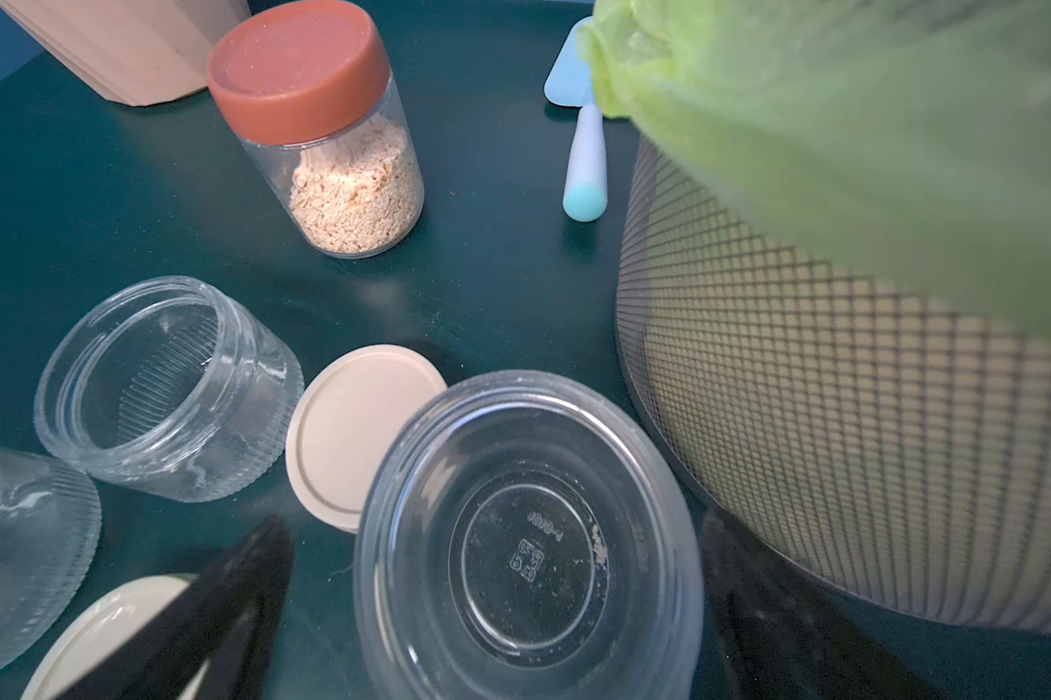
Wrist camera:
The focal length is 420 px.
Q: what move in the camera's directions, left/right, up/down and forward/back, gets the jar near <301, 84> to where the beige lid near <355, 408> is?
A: right: 1 centimetre, then down: 14 centimetres, then forward: 3 centimetres
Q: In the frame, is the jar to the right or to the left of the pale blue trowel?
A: left
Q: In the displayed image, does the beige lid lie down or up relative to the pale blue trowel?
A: down
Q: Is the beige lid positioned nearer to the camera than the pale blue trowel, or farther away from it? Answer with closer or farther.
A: closer
